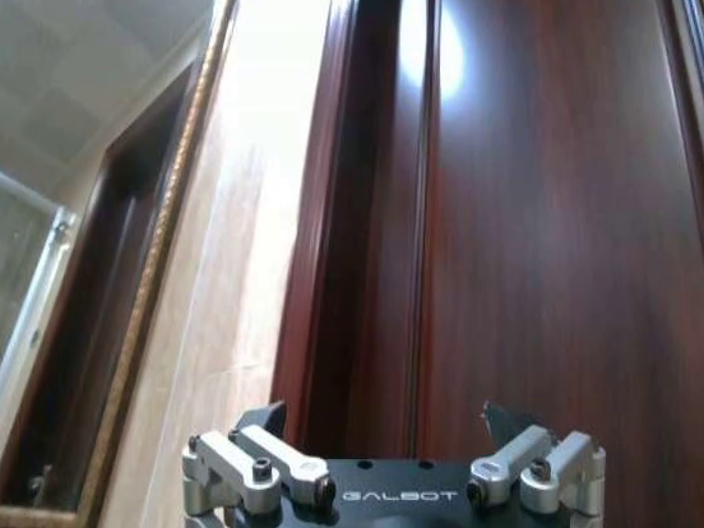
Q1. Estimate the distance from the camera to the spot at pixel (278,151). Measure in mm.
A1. 988 mm

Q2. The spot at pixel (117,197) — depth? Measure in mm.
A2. 1861 mm

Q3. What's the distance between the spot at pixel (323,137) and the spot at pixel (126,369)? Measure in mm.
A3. 537 mm

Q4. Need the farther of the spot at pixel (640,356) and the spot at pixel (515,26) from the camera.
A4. the spot at pixel (515,26)

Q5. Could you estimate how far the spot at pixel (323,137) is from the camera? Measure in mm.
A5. 845 mm

